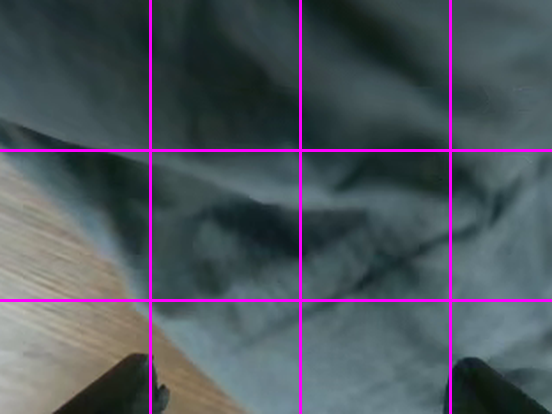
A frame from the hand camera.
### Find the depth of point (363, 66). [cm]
10.1

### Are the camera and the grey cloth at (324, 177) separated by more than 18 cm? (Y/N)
N

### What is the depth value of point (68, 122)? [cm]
12.0

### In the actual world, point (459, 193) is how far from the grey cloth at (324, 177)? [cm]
2.6

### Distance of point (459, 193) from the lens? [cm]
10.7

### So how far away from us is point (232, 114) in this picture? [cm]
11.0

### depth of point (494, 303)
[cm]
11.6

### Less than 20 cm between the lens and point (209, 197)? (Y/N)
Y

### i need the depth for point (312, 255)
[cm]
12.3

